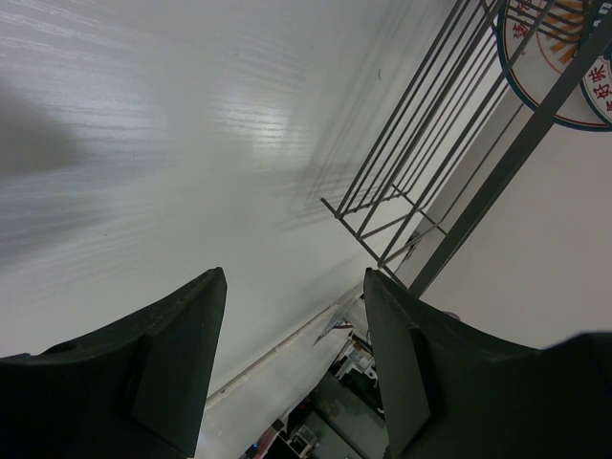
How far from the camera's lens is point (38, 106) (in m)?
0.11

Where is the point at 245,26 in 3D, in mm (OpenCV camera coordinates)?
(-26, -83, 151)

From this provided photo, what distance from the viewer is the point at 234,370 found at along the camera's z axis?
17.18 inches

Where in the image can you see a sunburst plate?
(565, 57)

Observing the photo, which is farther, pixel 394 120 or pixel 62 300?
pixel 394 120

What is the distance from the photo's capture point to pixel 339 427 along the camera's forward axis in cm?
587.4

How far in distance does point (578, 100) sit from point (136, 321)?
1.324 ft

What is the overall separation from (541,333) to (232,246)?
3.549 feet

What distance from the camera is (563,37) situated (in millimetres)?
332

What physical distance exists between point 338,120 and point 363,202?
0.560 ft

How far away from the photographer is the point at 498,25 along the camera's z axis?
1.118ft

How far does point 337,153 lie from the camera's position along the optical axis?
0.29m

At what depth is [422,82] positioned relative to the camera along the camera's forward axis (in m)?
0.30

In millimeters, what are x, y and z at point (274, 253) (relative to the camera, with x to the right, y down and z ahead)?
(-29, 20, 319)

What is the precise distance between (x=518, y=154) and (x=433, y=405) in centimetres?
19.6

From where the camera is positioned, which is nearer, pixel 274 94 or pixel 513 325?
pixel 274 94

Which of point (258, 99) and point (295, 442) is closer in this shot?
point (258, 99)

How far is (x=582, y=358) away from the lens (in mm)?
33
